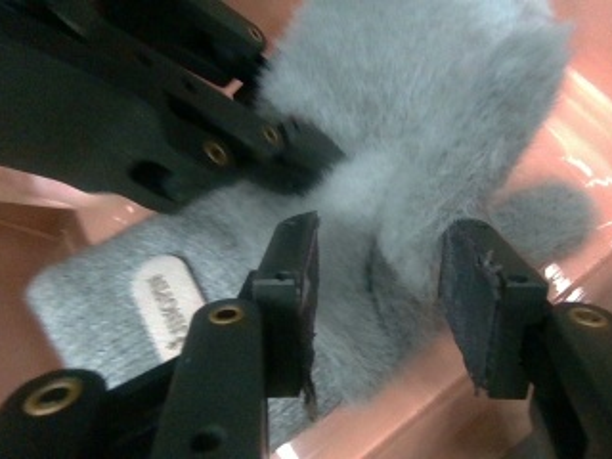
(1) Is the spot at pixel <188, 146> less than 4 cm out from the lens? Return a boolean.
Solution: false
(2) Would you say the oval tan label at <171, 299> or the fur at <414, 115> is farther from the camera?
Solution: oval tan label
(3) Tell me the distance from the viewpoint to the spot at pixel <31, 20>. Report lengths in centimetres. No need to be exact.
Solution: 7
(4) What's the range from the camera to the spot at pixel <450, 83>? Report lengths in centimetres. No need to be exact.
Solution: 10
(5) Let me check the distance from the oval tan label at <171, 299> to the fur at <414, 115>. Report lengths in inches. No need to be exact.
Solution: 4
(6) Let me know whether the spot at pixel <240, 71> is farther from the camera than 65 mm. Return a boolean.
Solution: true
